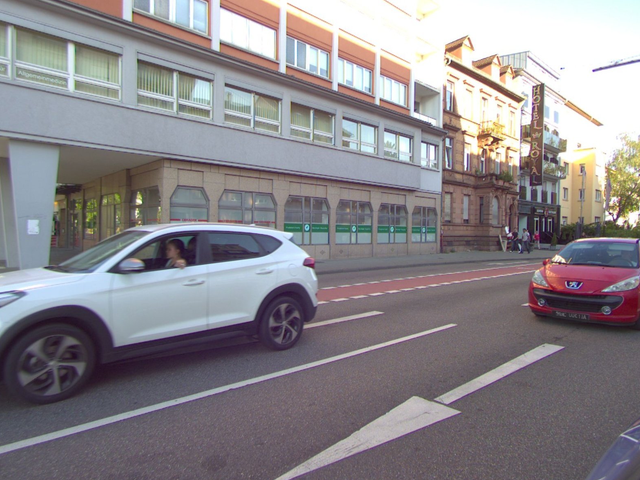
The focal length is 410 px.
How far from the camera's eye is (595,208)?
45.8 metres

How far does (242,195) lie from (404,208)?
12.1 m

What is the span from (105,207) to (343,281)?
13661 mm

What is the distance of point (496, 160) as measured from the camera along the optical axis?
33.5 metres

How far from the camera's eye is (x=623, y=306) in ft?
21.5

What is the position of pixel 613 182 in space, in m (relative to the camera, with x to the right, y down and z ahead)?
(34.75, -6.58, 49.11)

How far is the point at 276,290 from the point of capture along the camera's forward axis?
5.35 meters

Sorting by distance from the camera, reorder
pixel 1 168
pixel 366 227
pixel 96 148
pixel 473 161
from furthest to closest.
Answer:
pixel 473 161 → pixel 366 227 → pixel 1 168 → pixel 96 148

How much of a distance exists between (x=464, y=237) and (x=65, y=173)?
25538 mm

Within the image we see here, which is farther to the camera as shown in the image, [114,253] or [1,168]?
[1,168]

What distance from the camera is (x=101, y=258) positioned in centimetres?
527

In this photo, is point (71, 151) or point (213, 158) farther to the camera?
point (213, 158)

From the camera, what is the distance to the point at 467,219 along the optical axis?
103ft

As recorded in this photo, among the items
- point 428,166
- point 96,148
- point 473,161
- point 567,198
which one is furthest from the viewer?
point 567,198

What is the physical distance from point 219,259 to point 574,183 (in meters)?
52.0

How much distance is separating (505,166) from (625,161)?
24394 millimetres

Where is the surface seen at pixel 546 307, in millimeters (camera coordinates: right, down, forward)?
(4003, 1152, 7337)

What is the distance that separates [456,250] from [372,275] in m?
16.1

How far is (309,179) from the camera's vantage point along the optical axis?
19649mm

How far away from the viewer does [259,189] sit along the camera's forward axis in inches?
698

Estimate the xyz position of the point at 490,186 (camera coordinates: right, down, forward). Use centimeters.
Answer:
(1275, -387, 3073)

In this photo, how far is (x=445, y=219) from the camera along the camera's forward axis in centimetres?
2850

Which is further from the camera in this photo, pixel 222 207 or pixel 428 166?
pixel 428 166
